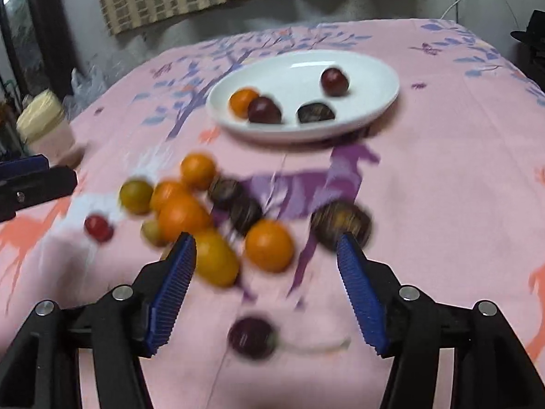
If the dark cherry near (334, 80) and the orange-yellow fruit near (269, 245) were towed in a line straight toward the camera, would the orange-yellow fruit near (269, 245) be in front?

yes

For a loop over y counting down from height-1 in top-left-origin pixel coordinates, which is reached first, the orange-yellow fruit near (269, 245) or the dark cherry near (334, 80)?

the orange-yellow fruit

